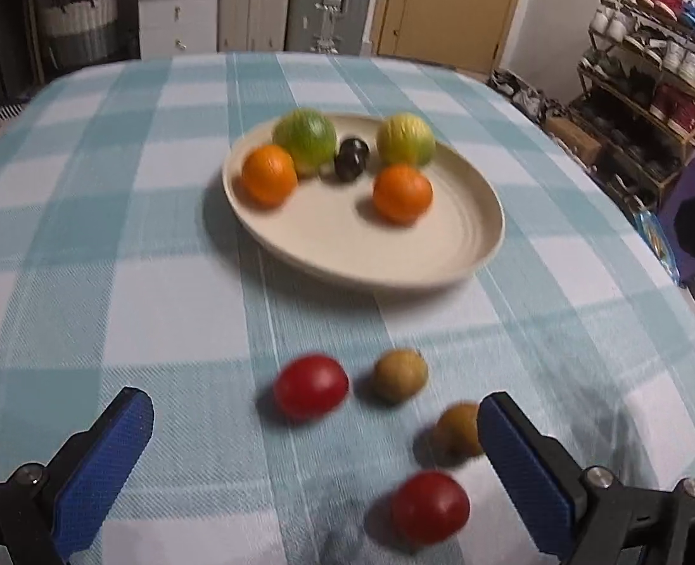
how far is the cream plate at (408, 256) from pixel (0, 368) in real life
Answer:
0.275 metres
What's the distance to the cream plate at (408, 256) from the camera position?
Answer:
0.268 metres
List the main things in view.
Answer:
Gripper fingers, checked tablecloth, plate, fruit-like items, shoe rack, cabinets
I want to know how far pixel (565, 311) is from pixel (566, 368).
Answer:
0.055 metres
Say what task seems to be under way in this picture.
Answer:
A gripper seems to be sorting or moving small fruits between the table and a plate.
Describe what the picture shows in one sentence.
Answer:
A two-fingered gripper is over a table with a checked cloth, where small red and brownish round items lie in front of a plate holding green, orange and dark fruit-like items.
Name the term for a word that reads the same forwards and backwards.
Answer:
A palindrome
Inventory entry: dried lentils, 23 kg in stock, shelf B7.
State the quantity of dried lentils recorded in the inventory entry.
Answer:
The entry records 23 kg of dried lentils.
